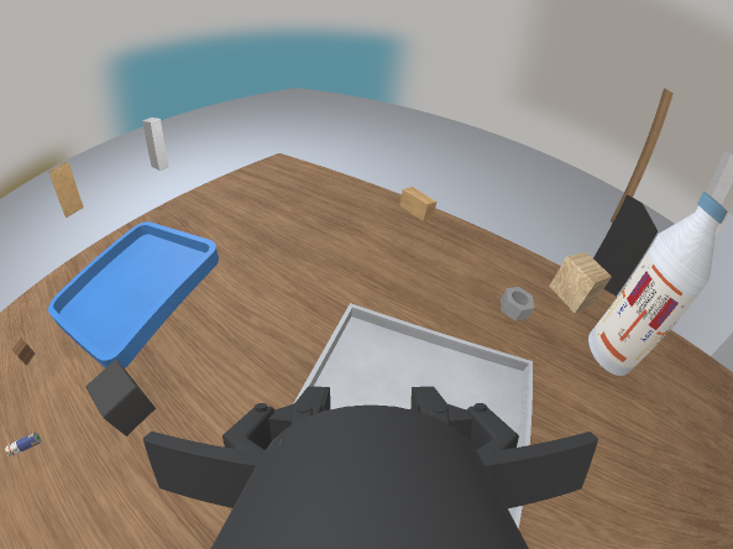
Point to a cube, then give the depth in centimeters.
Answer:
[580,281], 30.1 centimeters

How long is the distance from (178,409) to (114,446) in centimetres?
6.5

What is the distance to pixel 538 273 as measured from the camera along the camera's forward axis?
14.37 inches

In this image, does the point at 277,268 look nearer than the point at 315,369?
No

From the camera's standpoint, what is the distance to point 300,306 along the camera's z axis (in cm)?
28.7

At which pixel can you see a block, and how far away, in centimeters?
(119, 398), 15.6 centimeters

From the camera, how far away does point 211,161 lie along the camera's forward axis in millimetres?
2178

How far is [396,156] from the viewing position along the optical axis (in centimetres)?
250.2

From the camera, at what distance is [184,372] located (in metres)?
0.217

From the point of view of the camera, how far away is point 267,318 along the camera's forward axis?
272mm

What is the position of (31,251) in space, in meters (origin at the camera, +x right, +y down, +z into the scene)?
(-2.177, -0.159, 1.194)

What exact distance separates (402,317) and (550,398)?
0.160 meters

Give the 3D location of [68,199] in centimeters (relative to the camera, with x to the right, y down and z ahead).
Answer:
(-209.4, -53.5, 145.3)

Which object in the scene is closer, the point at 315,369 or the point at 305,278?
the point at 315,369

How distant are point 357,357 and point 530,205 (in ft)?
7.663

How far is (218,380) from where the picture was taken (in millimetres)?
218

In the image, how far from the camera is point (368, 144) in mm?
2687

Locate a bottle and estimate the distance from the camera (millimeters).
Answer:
(658, 289), 192 millimeters

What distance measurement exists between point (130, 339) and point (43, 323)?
0.161m

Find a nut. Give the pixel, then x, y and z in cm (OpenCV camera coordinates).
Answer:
[513,308], at (15.0, 3.4, 29.4)

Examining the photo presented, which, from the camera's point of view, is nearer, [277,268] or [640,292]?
[640,292]

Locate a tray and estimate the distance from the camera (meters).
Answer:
[131, 291], 0.268 meters
